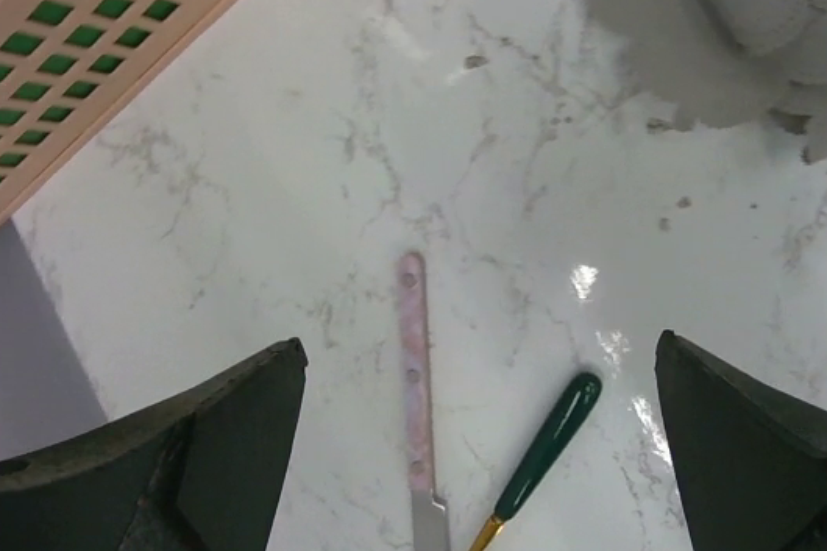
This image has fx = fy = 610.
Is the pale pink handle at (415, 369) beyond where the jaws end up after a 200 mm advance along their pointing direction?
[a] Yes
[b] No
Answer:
b
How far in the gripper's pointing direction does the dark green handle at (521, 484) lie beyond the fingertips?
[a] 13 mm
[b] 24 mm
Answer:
b
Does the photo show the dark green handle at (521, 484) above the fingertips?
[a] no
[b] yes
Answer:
a
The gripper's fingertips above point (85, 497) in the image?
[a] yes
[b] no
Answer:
a
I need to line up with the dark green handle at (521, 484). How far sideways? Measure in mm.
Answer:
right 19 mm
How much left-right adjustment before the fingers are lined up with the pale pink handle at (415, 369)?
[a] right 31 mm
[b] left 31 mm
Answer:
b
